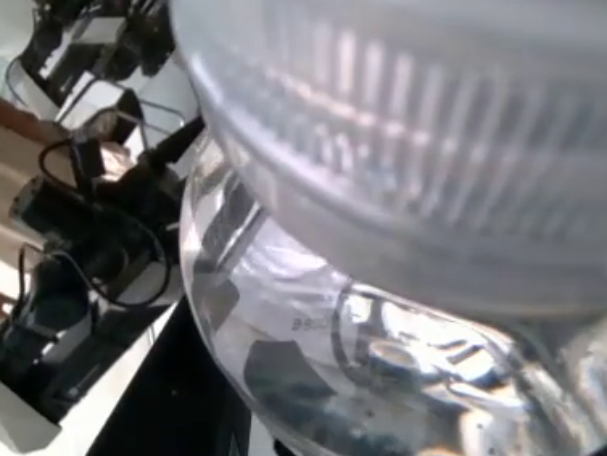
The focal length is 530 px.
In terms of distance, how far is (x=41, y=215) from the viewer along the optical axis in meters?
0.56

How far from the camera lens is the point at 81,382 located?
630 mm

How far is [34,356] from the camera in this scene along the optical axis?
605 mm

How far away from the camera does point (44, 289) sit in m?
0.57

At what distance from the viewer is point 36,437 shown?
0.62 metres

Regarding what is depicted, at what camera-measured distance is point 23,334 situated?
1.940 ft

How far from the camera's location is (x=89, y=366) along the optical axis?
62.4 cm

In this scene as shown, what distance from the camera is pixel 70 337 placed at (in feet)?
1.99
